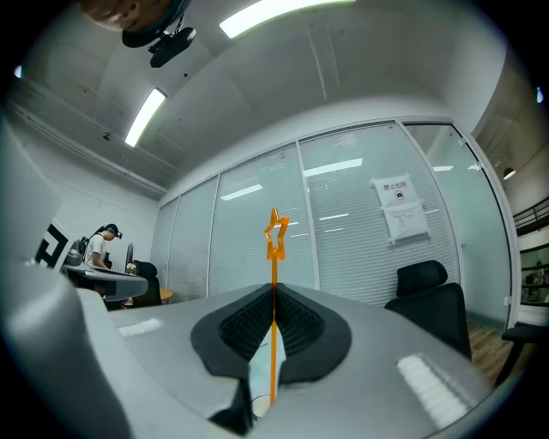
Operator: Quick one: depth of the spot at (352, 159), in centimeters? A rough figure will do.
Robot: 99 centimeters
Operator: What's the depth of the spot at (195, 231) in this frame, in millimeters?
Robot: 1622 millimeters
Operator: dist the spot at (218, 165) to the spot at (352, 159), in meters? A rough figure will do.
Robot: 1.78 meters
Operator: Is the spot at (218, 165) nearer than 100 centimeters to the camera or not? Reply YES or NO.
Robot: NO
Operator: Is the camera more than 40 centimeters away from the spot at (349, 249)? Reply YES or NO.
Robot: YES
